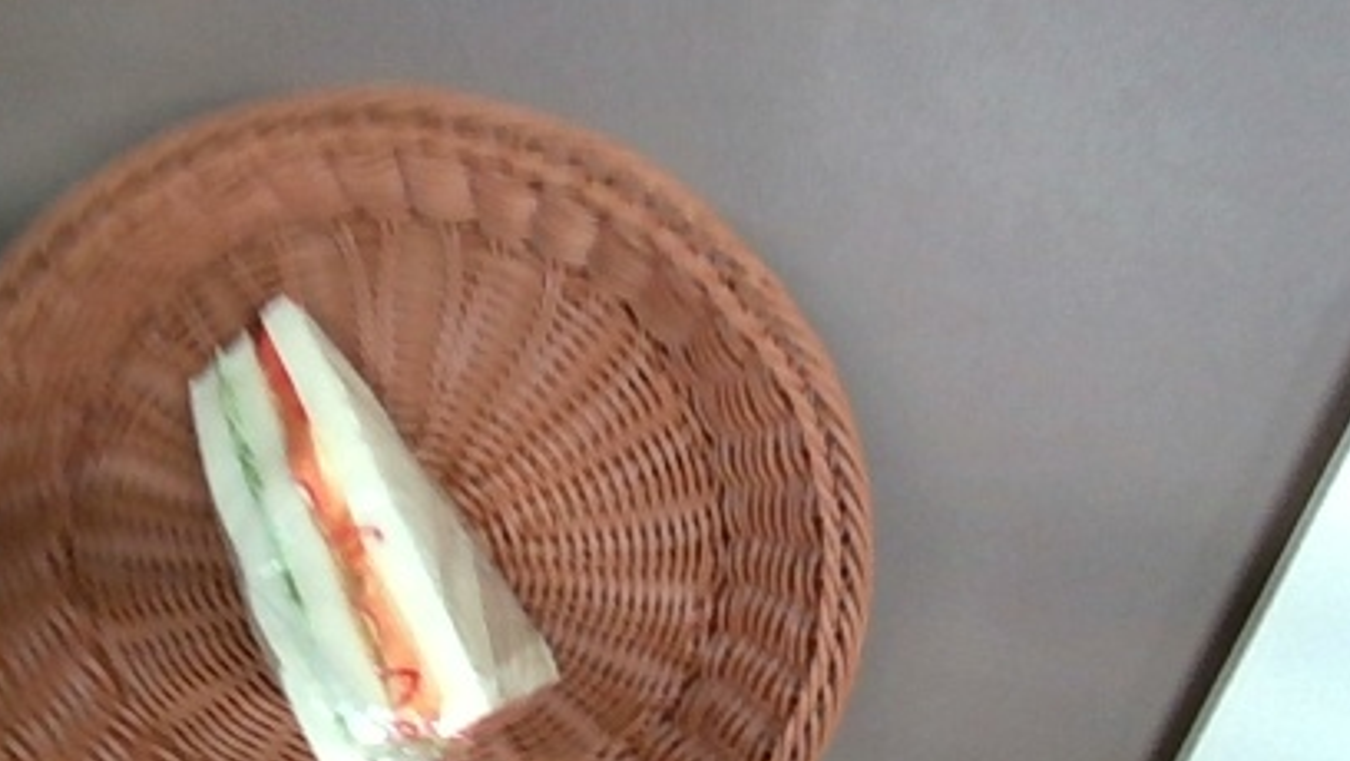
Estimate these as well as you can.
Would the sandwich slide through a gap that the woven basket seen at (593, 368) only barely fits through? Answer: yes
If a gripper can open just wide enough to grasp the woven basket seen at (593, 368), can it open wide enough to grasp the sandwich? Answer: yes
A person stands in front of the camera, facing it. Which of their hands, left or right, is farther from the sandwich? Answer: left
